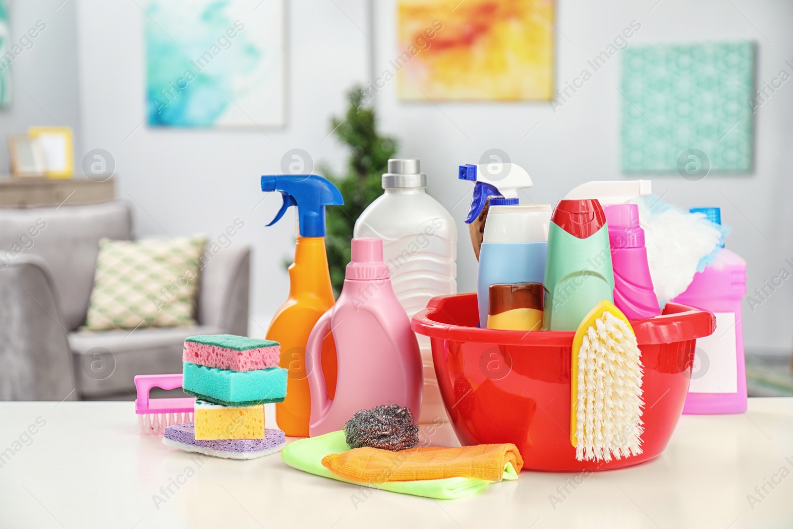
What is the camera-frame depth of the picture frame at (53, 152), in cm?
730.6
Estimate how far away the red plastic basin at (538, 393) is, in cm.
183.3
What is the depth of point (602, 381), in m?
1.787
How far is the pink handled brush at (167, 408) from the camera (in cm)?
197.6
